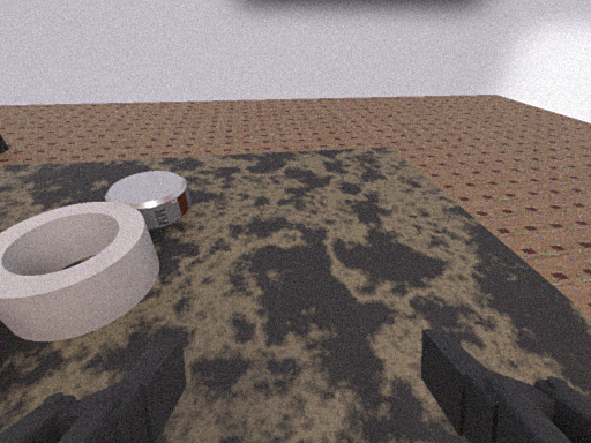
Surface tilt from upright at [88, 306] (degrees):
0
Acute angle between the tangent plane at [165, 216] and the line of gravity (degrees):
1
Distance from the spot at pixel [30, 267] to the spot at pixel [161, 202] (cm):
11.6
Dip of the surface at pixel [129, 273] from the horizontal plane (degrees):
90
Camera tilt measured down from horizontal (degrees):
36
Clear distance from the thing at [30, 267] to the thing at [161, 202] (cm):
1.4
